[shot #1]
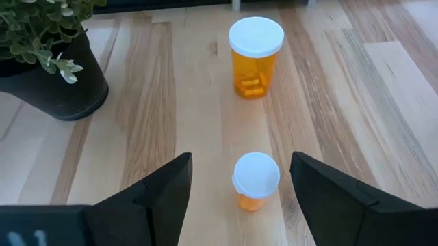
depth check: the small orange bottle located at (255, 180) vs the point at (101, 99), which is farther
The point at (101, 99)

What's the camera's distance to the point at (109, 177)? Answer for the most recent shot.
Around 196 mm

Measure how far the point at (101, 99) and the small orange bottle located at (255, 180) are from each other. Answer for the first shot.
Around 192 mm

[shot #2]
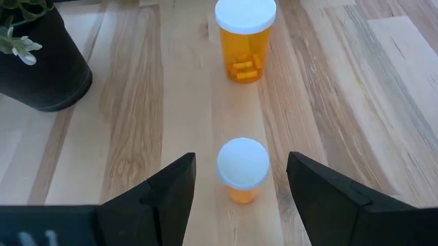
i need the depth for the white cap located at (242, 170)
Around 110 mm

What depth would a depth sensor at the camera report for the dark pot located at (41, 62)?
Around 168 mm

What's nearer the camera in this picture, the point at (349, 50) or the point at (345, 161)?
The point at (345, 161)

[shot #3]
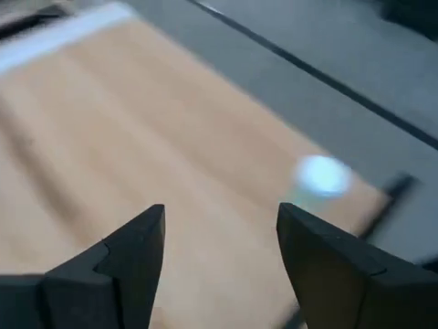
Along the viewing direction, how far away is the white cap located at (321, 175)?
Around 264 mm

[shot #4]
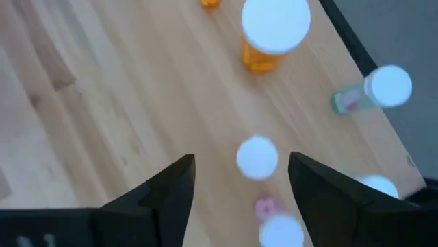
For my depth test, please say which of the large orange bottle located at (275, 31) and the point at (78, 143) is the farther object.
The point at (78, 143)

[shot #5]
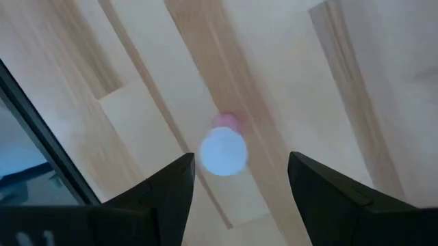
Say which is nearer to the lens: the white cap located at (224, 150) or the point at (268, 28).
The white cap located at (224, 150)

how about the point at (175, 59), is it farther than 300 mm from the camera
No

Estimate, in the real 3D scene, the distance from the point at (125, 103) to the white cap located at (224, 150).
Around 105 mm

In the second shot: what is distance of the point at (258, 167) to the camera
Around 110 mm

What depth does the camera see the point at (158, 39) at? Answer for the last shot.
Around 169 mm

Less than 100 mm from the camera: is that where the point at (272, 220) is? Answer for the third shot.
No

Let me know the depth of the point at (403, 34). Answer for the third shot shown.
Around 2236 mm

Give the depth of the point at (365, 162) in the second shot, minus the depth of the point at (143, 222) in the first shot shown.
112 mm

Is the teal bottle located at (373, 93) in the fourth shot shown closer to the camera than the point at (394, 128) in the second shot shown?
Yes

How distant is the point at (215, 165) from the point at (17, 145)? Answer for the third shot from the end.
Around 342 mm

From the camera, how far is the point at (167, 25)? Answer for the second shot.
Around 266 mm

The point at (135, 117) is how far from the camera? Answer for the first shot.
Around 228 mm

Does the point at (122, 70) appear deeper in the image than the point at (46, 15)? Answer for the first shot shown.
Yes

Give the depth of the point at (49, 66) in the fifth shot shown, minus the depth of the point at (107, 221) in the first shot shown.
139 mm

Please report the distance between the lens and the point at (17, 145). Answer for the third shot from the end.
Around 421 mm

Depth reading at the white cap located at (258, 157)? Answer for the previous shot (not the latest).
Around 141 mm

